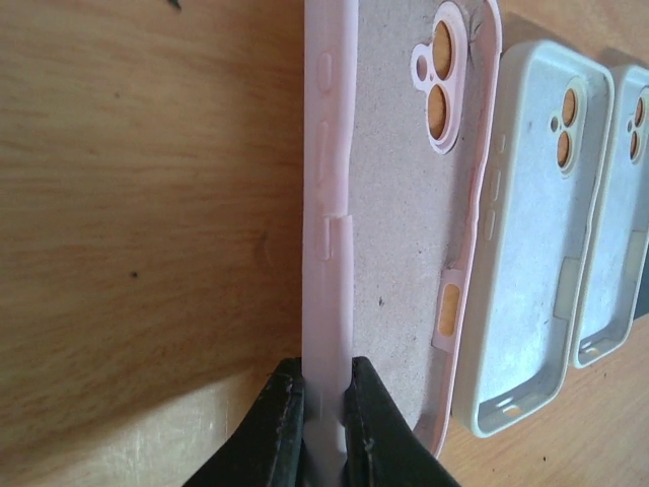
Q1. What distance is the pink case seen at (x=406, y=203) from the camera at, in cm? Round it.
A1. 12 cm

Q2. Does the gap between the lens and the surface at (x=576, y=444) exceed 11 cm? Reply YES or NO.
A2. YES

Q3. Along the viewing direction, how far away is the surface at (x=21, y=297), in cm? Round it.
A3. 7 cm

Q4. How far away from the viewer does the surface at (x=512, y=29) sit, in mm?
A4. 141 mm

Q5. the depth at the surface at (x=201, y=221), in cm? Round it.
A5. 9 cm

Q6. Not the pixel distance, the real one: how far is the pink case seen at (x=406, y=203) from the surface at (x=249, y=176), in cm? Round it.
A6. 5 cm

